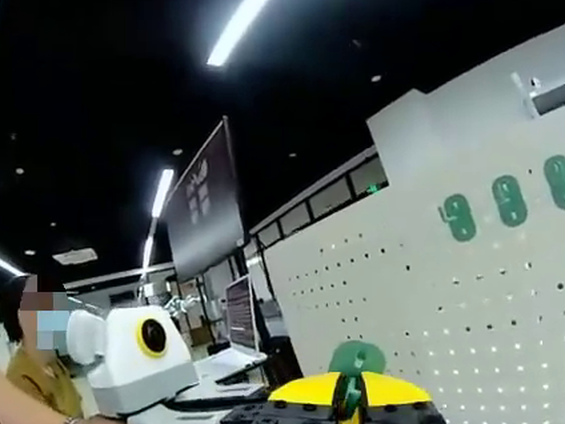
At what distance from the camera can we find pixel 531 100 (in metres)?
1.291

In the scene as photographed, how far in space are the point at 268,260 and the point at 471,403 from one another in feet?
1.337

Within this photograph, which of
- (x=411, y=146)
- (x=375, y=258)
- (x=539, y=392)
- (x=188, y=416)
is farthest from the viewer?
(x=411, y=146)

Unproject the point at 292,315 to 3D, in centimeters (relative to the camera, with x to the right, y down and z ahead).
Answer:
(1.3, 18.1, 47.5)

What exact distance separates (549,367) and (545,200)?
158 millimetres

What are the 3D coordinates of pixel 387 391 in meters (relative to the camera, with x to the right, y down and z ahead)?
(0.034, 0.063, 0.080)

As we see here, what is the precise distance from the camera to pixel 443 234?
238mm

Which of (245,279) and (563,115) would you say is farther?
(245,279)

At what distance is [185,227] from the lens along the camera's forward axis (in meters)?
0.969

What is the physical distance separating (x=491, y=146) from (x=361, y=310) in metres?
0.250

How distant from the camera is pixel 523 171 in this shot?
0.169 meters

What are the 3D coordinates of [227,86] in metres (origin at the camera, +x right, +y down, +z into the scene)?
(-0.539, -1.123, 2.332)

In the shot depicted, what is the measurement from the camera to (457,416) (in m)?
0.216

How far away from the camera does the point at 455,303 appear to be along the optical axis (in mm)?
228

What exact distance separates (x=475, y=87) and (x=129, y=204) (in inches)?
175.76

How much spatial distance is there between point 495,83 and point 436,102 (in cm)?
69.7

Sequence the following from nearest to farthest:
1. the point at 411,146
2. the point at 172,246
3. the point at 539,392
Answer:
the point at 539,392 < the point at 172,246 < the point at 411,146

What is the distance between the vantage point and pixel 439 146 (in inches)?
94.72

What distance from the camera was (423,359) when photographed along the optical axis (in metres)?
0.259

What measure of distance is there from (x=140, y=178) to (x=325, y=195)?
112.98 inches

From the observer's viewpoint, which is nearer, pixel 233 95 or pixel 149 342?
pixel 149 342

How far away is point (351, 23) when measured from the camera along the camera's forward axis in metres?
1.848

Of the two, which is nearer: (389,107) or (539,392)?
(539,392)
